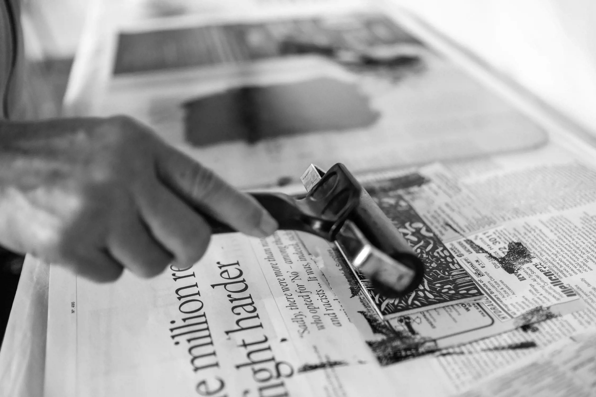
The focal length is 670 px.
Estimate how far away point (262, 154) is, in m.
0.560
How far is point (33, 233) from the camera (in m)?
0.348
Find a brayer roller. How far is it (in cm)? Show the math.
Pixel: (346, 227)
Edge pixels: (249, 193), (423, 274)
Apparent size = √((423 - 249)² + (274 - 193)²) = 192 px
Real size ≈ 11.0 cm
Depth = focal length · real size / apparent size = 670 · 11.0 / 192 = 38.4 cm
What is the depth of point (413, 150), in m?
0.562
